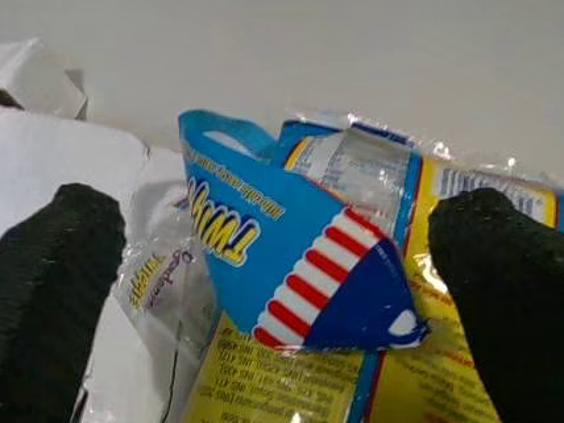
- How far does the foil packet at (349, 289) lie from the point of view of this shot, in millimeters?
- Depth: 116 mm.
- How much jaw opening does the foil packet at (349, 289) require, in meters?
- roughly 0.037 m
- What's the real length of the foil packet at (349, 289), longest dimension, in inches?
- It's 2.7 in long.
